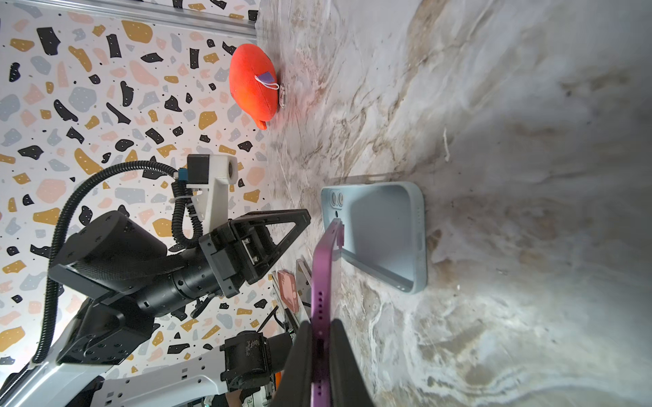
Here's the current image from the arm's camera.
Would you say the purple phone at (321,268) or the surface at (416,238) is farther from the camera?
The surface at (416,238).
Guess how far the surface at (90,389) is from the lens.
0.354 meters.
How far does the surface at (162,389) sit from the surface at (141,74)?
0.699 meters.
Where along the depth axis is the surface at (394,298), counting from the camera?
0.186 meters.
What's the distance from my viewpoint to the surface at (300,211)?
0.254 meters.
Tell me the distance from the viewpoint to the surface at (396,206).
0.168 meters.
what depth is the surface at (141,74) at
0.620 meters.
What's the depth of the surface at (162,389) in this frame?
0.378 meters.
